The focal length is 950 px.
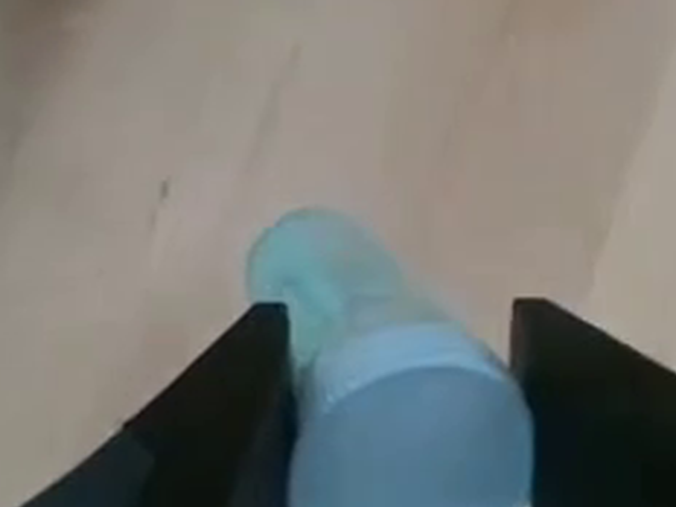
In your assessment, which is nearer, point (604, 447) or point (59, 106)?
point (604, 447)

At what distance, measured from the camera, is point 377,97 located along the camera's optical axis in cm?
23.5

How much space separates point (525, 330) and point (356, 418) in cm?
2.3

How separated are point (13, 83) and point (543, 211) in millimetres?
134

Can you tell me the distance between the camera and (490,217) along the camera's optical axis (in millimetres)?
240

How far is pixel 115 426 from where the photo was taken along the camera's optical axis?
0.21 meters

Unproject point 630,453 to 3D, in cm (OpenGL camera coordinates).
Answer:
(2.4, -1.6, -7.7)

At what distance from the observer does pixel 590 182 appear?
248mm

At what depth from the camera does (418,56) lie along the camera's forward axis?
0.785ft

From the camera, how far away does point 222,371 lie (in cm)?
8.6

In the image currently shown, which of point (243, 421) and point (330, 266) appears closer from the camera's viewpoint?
point (243, 421)

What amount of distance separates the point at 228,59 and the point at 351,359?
148mm

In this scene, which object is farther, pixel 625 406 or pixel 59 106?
pixel 59 106

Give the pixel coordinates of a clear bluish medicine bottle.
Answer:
[333, 301]

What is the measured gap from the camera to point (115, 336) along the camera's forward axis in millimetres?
214

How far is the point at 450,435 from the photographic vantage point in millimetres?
94

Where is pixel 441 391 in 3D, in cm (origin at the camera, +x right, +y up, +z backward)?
(1.0, -1.3, -9.3)

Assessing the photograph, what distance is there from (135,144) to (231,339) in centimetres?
13.5
